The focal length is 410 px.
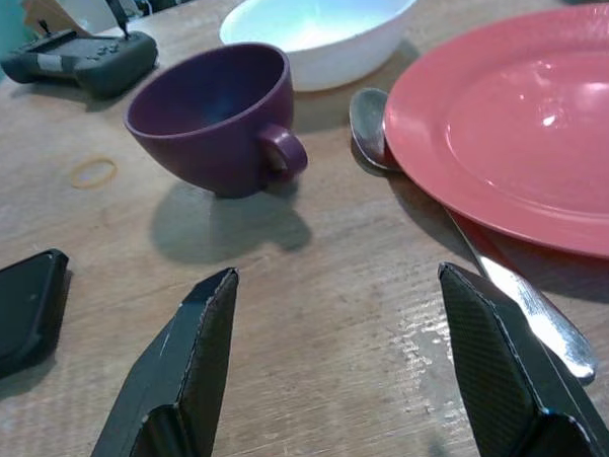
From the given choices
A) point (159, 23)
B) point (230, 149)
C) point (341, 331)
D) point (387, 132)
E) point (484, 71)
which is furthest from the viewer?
point (159, 23)

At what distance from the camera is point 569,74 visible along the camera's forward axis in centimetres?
25.4

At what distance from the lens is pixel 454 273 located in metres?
0.101

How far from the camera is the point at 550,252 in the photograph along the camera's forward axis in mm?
180

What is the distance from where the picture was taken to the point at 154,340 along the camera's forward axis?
78mm

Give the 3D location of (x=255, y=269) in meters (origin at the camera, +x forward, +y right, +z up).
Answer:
(0.218, -0.026, -0.021)

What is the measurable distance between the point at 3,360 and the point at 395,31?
0.303m

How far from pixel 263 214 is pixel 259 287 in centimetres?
5.3

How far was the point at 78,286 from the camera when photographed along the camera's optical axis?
0.804 feet

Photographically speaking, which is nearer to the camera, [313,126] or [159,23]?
[313,126]

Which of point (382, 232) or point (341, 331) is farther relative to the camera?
point (382, 232)

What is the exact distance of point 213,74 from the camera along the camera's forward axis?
27.0 cm

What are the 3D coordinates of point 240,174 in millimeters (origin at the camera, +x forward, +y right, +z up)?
(228, -35, 30)

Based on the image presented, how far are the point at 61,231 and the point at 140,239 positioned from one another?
7.4cm

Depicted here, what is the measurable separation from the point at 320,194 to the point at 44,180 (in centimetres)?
25.0

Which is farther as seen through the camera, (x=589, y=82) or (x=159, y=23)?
(x=159, y=23)

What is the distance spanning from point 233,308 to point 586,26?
0.299 metres

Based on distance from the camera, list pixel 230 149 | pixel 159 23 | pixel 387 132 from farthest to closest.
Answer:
1. pixel 159 23
2. pixel 387 132
3. pixel 230 149

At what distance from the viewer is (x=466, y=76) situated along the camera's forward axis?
272mm

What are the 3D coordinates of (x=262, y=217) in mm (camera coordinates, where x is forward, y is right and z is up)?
(244, -25, 7)

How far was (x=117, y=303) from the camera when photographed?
227mm

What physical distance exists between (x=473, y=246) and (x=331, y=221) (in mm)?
74

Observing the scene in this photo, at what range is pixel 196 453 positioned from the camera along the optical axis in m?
0.074
